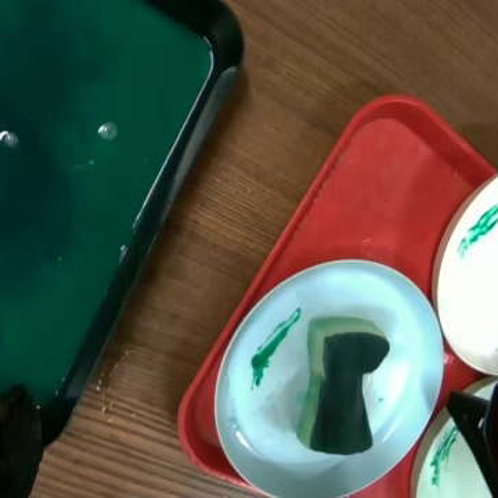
the white plate at <350, 288> forward distance from tips along the gripper's axis (meters) ... 0.22
fingertips to the green sponge at <347, 339> (meters) ... 0.22
lateral correction for the white plate at <350, 288> (meters) ... right 0.06
